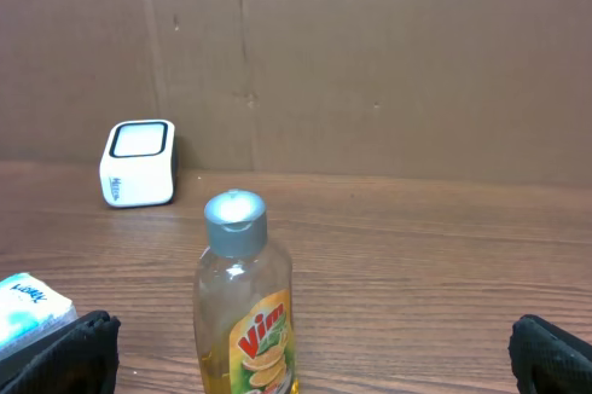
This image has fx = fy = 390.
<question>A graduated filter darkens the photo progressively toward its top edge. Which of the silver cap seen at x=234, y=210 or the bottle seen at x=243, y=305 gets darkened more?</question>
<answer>The silver cap.</answer>
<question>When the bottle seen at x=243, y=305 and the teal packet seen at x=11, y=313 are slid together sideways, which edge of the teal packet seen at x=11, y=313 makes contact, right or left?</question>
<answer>Right.</answer>
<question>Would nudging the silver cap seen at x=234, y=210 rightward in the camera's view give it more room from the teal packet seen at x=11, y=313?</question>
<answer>Yes.</answer>
